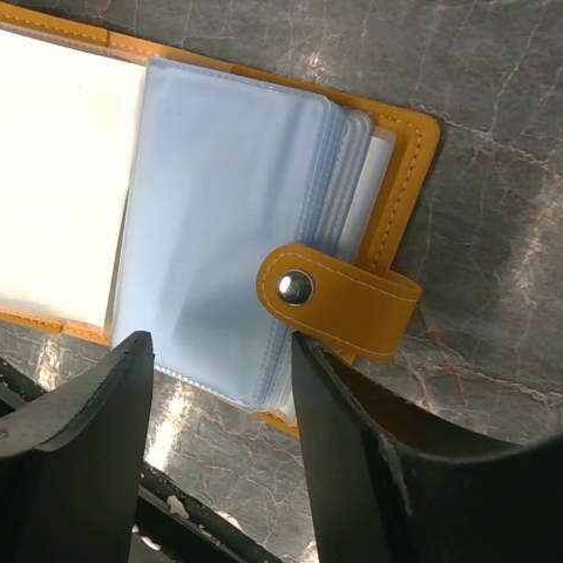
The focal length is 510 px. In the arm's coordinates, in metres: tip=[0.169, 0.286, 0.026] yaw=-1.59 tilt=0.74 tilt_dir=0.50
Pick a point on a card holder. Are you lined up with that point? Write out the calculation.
Card holder: pixel (358, 311)
Where the gripper would land, going straight down: (229, 336)
Gap right in the picture ≈ 0.039 m
Gap up in the picture ≈ 0.014 m
Picture right, in the arm's axes = (cos(yaw), sin(yaw)) = (cos(-1.59), sin(-1.59)) = (-0.019, -1.000)
Picture up, in the arm's axes = (-sin(yaw), cos(yaw)) = (1.000, -0.019)
Move = gap right × picture right + gap up × picture up = 0.039 × (-0.019, -1.000) + 0.014 × (1.000, -0.019) = (0.013, -0.039) m
New position = tip + move = (0.169, 0.286) + (0.013, -0.039) = (0.182, 0.247) m
Length of the move = √(0.013² + (-0.039)²) = 0.041 m
Lined up (within 0.02 m)? 0.041 ≥ 0.02, so no
